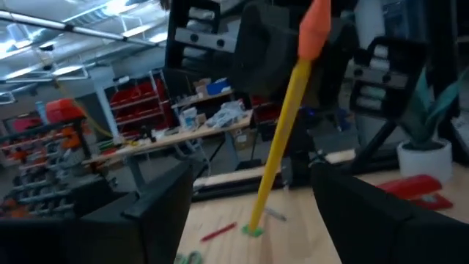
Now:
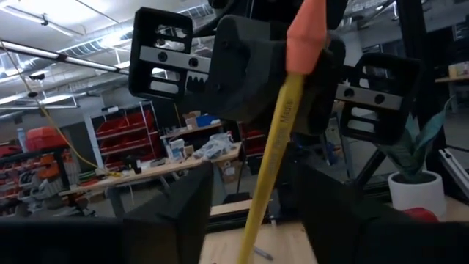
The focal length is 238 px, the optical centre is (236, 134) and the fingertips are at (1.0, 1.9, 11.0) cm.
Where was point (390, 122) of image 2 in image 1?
[396, 99]
